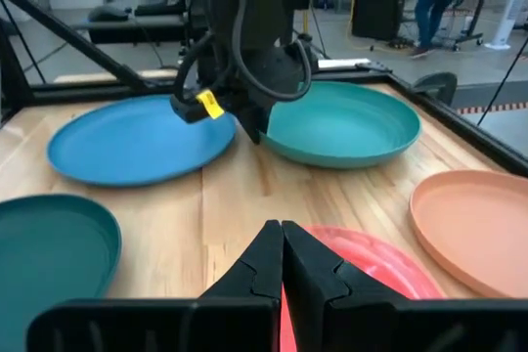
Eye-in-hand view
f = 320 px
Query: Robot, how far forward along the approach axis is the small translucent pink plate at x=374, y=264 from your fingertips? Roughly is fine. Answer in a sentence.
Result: The along-axis distance from the fingertips to the small translucent pink plate at x=374, y=264 works out to 143 millimeters.
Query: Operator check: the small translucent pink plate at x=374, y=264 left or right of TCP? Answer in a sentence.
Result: To center on the small translucent pink plate at x=374, y=264, the arm must translate right.
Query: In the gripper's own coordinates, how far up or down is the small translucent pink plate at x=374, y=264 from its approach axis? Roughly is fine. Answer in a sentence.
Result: To line the gripper up with the small translucent pink plate at x=374, y=264 in its own frame, it must move 117 millimeters down.
